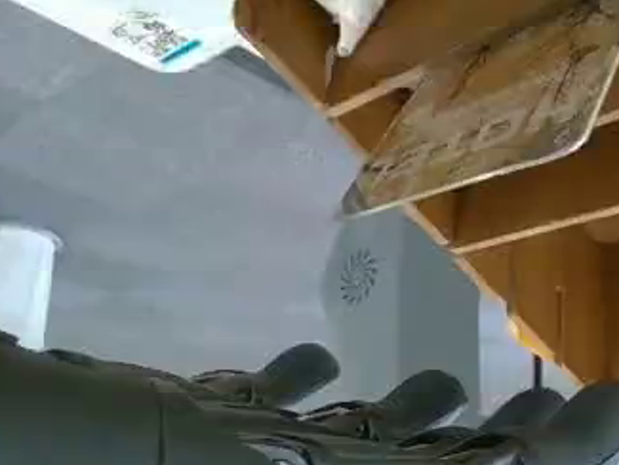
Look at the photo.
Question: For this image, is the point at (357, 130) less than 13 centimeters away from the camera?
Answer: Nope

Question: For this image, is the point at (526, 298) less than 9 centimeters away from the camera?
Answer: Nope

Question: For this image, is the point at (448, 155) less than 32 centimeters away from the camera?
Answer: Yep

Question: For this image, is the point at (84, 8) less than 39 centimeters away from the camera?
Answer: Yep

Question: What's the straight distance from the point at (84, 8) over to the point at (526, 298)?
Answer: About 6.2 inches

